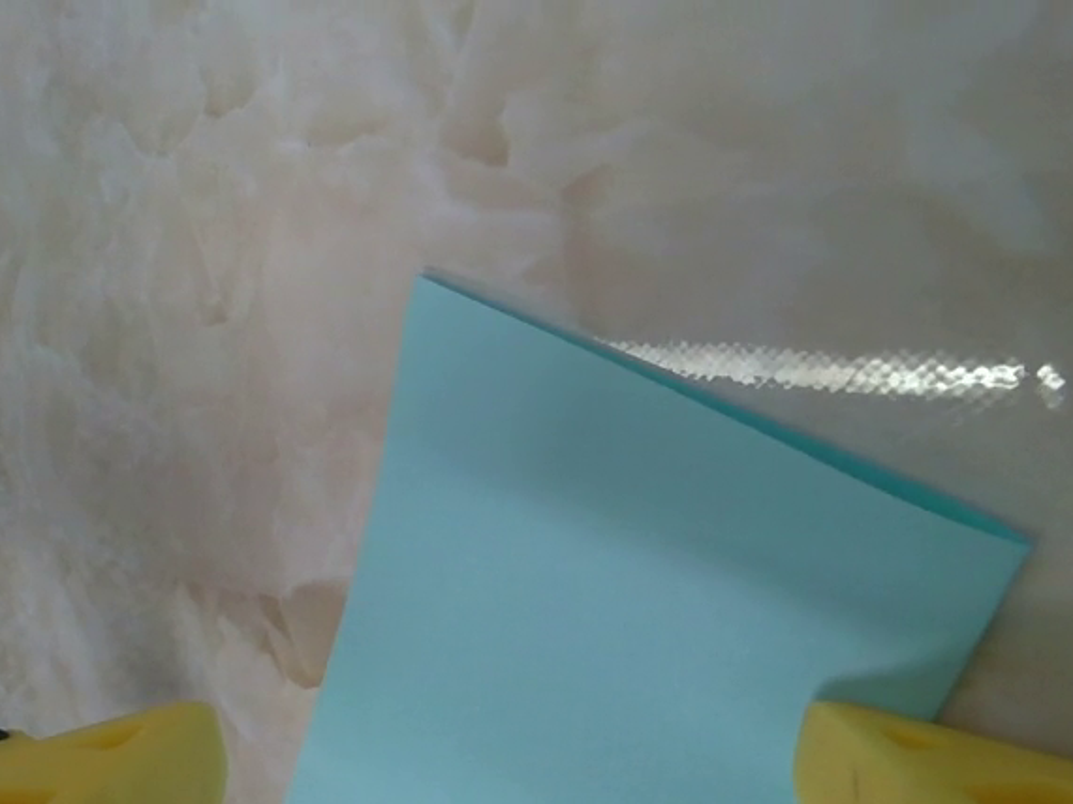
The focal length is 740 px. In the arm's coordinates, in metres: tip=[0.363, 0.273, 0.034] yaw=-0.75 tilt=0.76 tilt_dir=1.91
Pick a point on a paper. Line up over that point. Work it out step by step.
Paper: at (613, 587)
Going straight down, the gripper lands at: (617, 674)
Gap right in the picture ≈ 0.000 m
Gap up in the picture ≈ 0.013 m
Picture right, in the arm's axes = (cos(yaw), sin(yaw)) = (cos(-0.75), sin(-0.75)) = (0.732, -0.682)
Picture up, in the arm's axes = (-sin(yaw), cos(yaw)) = (0.682, 0.732)
Move = gap right × picture right + gap up × picture up = 0.000 × (0.732, -0.682) + 0.013 × (0.682, 0.732) = (0.009, 0.010) m
New position = tip + move = (0.363, 0.273) + (0.009, 0.010) = (0.372, 0.283) m
Length of the move = √(0.009² + 0.010²) = 0.013 m
Lined up before moving (within 0.02 m)? 0.013 < 0.02, so yes
